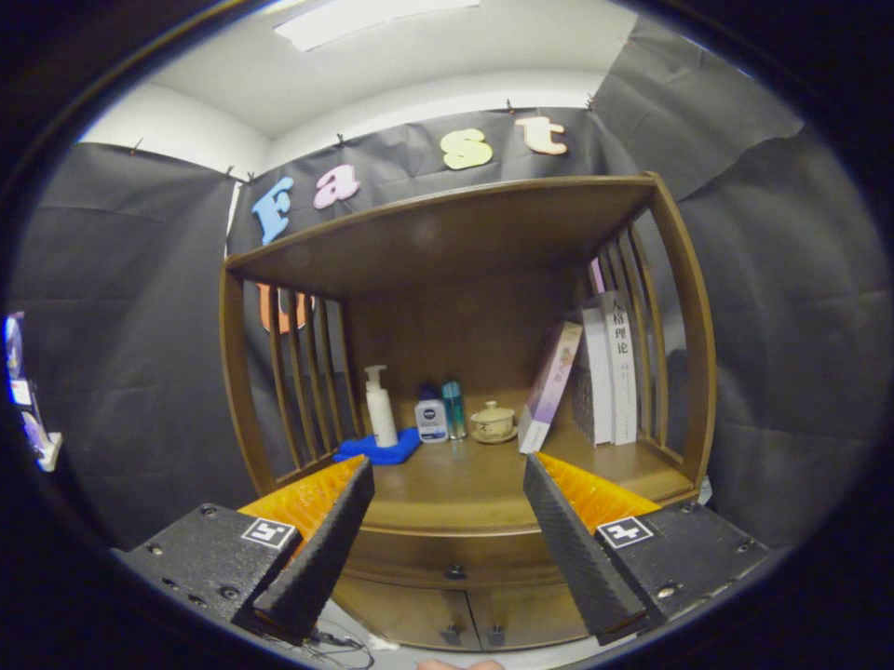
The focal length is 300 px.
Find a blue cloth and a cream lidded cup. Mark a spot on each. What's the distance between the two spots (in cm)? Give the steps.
Blue cloth: pixel (377, 454), depth ≈ 47.6 cm
Cream lidded cup: pixel (492, 420), depth ≈ 50.1 cm
Difference in the image plane ≈ 21.1 cm
Depth difference = 50.1 - 47.6 = 2.5 cm
Straight-line distance = sqrt(difference in the image plane^2 + depth difference^2) = sqrt(21.1^2 + 2.5^2) = 21.2 cm
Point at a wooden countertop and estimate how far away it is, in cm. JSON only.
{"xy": [451, 484], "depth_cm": 37.4}
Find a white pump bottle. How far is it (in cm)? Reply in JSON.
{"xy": [379, 406], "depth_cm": 54.1}
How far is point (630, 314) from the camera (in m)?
0.388
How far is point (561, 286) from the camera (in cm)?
56.7
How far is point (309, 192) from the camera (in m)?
1.078
